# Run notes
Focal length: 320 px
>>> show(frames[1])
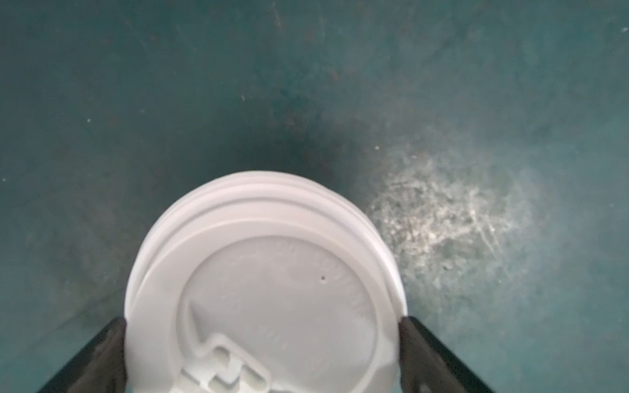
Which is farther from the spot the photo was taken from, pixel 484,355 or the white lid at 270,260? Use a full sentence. Of pixel 484,355 and the white lid at 270,260, the one with the larger depth is pixel 484,355.
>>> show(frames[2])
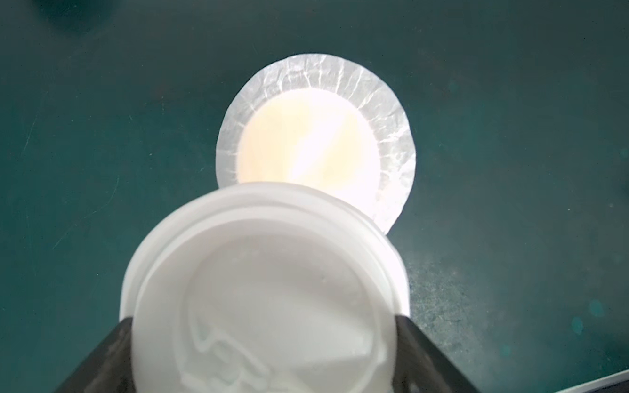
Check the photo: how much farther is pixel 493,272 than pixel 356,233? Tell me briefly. The range offset of pixel 493,272 beyond pixel 356,233 is 30.9 cm.
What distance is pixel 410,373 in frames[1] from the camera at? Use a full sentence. The z-distance from the camera to pixel 410,373 in frames[1] is 10.0 cm.
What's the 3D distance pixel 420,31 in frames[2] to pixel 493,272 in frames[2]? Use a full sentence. Measured point to point, pixel 420,31 in frames[2] and pixel 493,272 in frames[2] are 27.0 cm apart.
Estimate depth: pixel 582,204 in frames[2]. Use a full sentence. The camera's distance to pixel 582,204 in frames[2] comes out to 41.6 cm.
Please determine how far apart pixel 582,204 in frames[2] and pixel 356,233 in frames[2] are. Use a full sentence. Taking depth into account, pixel 582,204 in frames[2] and pixel 356,233 in frames[2] are 43.2 cm apart.
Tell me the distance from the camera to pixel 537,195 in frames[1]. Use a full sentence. The range from the camera to pixel 537,195 in frames[1] is 10.7 cm.
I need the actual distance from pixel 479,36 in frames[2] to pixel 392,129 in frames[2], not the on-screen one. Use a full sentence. Taking depth into account, pixel 479,36 in frames[2] and pixel 392,129 in frames[2] are 28.4 cm apart.
